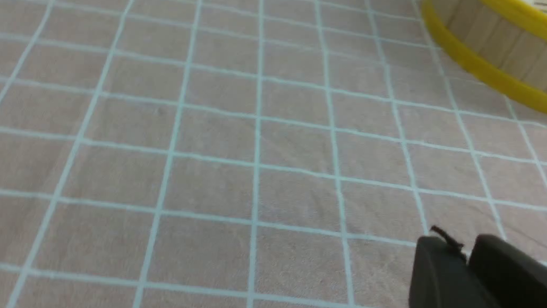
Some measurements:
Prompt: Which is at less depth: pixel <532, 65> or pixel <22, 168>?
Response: pixel <22, 168>

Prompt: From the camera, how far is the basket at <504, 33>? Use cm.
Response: 35.4 centimeters

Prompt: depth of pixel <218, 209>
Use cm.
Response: 24.7 centimeters

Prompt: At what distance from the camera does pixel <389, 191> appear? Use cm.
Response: 28.1 centimeters

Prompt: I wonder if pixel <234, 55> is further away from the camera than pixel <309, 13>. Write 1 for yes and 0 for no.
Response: 0

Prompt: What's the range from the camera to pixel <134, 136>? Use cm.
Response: 26.9 centimeters

